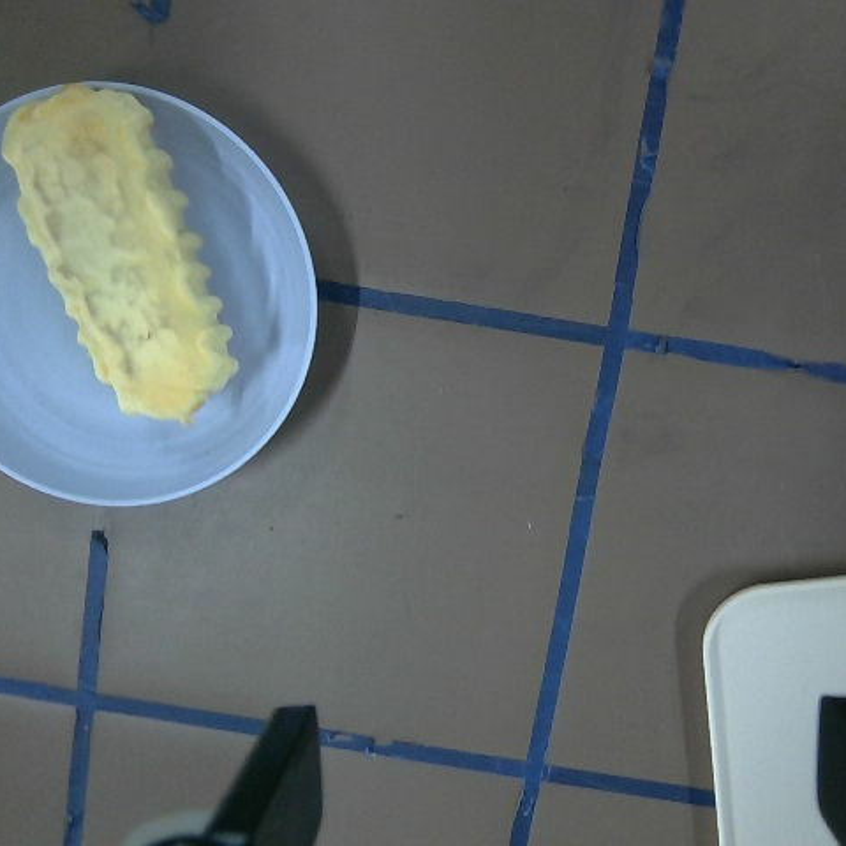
sideways + vertical offset from gripper axis to the plate seen at x=18, y=388
Report lengths in centimetres.
Left by 25.7 cm, up by 4.7 cm.
what's the forward distance to the plate seen at x=18, y=388 from the fingertips along the approach axis
Report lengths in centimetres.
About 25.9 cm.
